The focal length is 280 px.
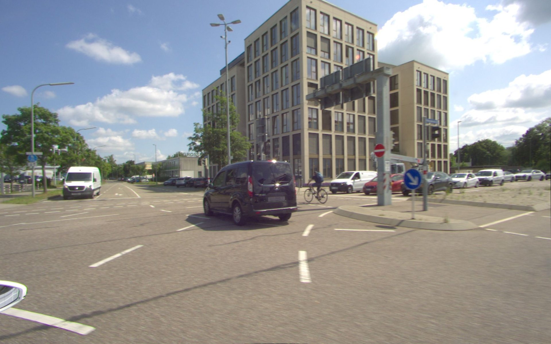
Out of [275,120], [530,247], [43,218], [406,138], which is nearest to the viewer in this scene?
[530,247]

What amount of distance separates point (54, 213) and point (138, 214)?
4410mm

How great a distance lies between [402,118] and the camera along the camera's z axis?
58361 millimetres

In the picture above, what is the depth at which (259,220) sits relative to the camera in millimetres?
7453

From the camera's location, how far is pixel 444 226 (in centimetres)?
748

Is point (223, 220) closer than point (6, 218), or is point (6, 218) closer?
point (223, 220)

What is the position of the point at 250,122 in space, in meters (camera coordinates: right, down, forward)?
(-4.78, -9.85, 52.92)

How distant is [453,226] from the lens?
7460mm

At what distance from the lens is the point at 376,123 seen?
49.3 metres

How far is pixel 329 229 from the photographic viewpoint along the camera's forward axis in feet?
26.4

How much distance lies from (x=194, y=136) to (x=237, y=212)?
2786 cm

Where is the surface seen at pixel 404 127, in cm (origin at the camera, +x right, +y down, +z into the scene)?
(2652, -977, 5799)

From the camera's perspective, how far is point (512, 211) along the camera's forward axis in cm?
1114

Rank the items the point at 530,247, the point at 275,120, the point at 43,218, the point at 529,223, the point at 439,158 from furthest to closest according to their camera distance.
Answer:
the point at 439,158 > the point at 275,120 > the point at 43,218 > the point at 529,223 > the point at 530,247

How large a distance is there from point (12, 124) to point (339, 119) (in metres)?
38.7

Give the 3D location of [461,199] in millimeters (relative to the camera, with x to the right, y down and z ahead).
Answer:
(9388, 1077, 14261)

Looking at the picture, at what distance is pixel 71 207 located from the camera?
50.6 ft

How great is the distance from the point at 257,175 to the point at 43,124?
2682cm

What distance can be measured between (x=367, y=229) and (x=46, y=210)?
1515cm

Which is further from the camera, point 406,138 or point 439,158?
point 439,158

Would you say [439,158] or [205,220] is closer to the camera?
[205,220]

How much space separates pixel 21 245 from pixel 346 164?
4222 centimetres

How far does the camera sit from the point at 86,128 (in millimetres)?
44188
